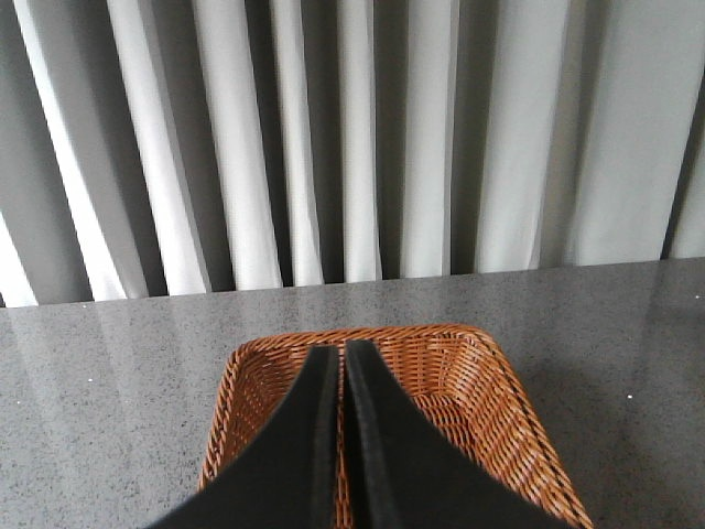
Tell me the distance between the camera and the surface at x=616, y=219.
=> 73.5 centimeters
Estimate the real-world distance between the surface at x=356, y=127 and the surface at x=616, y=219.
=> 37.9 centimeters
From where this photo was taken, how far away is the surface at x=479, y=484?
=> 6.5 centimeters
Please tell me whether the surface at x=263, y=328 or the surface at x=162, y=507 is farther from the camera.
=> the surface at x=263, y=328
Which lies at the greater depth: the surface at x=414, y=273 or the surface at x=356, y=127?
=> the surface at x=414, y=273
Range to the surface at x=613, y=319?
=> 63.6 centimeters
